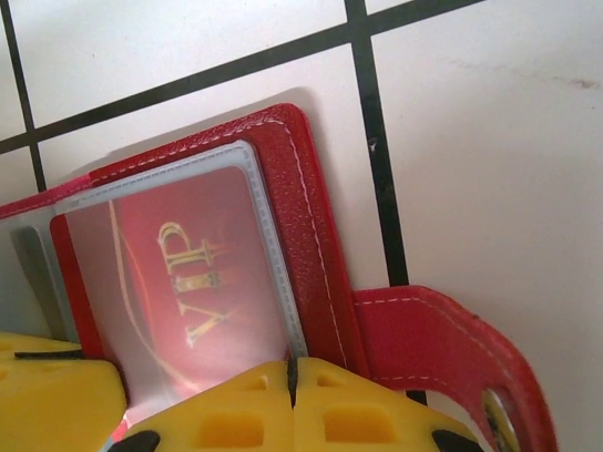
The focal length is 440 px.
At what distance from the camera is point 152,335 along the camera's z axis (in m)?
0.11

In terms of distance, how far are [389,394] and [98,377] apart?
0.236 feet

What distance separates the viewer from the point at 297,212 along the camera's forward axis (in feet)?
0.30

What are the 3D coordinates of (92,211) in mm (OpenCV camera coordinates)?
(-54, -4, 111)

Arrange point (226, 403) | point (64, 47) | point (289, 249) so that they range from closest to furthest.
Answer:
point (226, 403) < point (289, 249) < point (64, 47)

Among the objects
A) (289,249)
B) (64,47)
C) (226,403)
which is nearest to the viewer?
(226,403)

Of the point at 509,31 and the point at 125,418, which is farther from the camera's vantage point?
the point at 125,418

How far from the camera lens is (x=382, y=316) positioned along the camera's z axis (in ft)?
0.29

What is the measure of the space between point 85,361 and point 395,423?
7.8 centimetres

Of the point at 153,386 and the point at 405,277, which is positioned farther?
the point at 153,386

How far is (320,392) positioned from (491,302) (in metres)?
0.04

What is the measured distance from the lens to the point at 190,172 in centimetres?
9.8

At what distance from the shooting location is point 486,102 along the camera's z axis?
7.8 cm

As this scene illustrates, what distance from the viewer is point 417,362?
0.09 m

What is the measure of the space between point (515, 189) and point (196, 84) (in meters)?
0.07

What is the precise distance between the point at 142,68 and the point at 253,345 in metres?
0.07

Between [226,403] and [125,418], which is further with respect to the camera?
[125,418]

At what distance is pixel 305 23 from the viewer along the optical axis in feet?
0.29

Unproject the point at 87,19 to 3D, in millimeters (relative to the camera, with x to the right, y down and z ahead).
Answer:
(-56, -54, 111)

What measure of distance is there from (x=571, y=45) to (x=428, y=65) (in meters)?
0.02

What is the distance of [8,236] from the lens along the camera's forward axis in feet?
0.42

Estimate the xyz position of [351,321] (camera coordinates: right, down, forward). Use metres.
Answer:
(0.010, 0.020, 0.090)

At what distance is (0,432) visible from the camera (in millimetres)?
78
